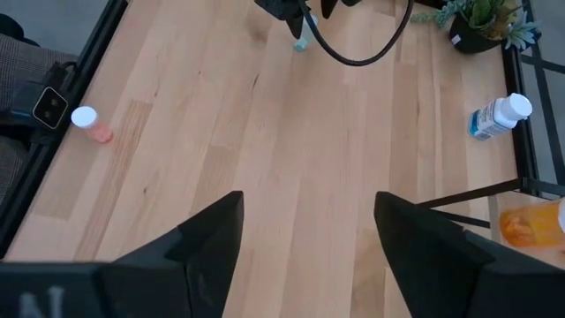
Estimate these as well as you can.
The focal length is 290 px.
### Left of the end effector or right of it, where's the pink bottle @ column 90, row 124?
left

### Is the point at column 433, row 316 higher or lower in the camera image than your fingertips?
lower

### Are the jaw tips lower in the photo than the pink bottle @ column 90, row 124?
yes

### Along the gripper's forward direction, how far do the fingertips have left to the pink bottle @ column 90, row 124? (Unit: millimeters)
232 mm

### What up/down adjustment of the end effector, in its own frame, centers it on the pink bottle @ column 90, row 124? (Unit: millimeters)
down 25 mm

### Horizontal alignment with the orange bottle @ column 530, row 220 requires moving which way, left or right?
right

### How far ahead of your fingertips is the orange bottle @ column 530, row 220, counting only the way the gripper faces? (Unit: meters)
0.137 m

